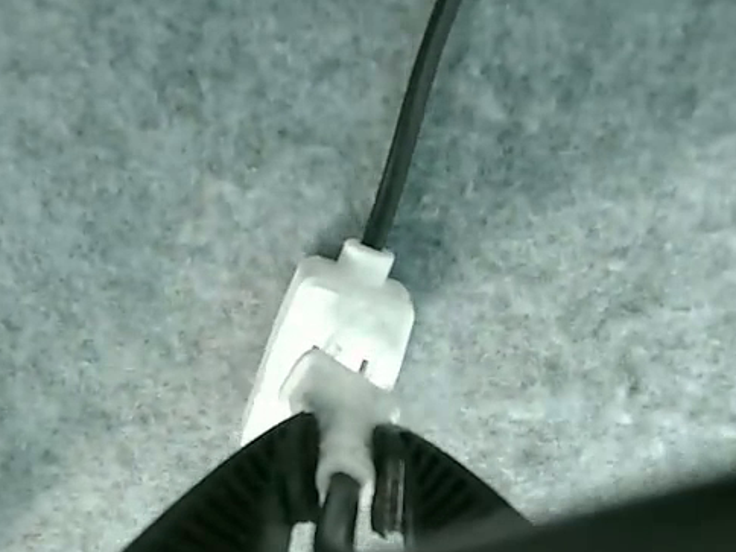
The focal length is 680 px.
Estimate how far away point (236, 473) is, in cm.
10.6
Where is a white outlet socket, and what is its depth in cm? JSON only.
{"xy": [339, 335], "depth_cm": 14.4}
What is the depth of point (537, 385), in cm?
17.9
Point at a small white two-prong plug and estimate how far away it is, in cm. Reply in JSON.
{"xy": [333, 426], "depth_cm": 12.3}
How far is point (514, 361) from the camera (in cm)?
17.6
